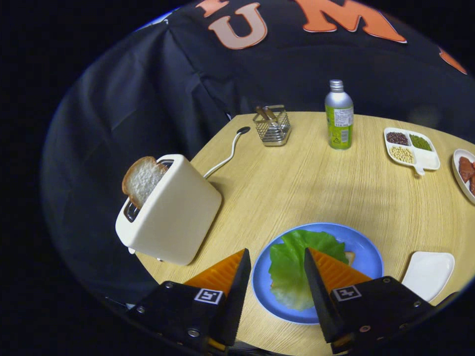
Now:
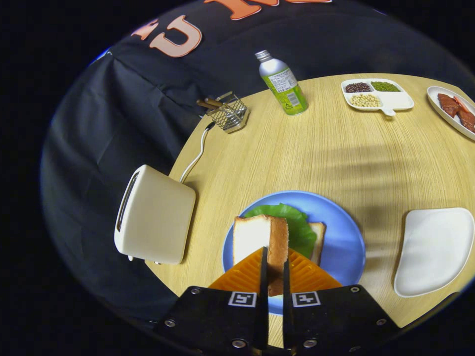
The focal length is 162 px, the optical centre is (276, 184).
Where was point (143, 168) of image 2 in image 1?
[179, 159]
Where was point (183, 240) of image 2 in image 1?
[197, 244]
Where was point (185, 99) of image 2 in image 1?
[220, 93]
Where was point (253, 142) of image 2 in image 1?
[294, 163]
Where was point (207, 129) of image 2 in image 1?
[240, 133]
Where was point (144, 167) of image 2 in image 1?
[181, 158]
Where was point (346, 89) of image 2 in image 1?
[388, 137]
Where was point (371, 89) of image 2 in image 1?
[409, 143]
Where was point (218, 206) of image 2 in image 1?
[247, 218]
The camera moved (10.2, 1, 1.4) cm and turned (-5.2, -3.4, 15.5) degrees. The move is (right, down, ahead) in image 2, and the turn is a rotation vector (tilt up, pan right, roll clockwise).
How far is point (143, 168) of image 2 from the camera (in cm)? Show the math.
Same point in image 1: (179, 159)
Lens distortion: too large to triangulate
Depth by eye ≈ 24.7 cm
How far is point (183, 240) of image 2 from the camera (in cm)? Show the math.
Same point in image 1: (197, 244)
Lens distortion: too large to triangulate
Depth by eye ≈ 30.3 cm
